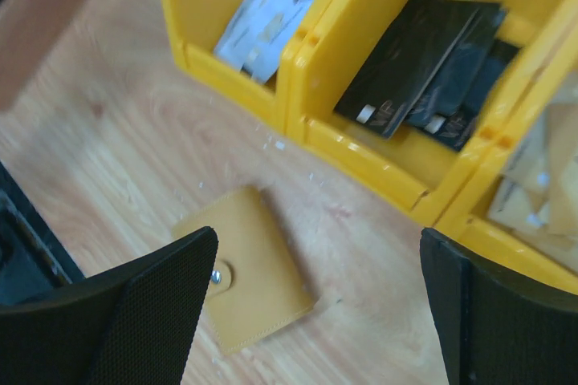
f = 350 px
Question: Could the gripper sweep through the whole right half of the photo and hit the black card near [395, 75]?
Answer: yes

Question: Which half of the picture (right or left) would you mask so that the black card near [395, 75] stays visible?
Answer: left

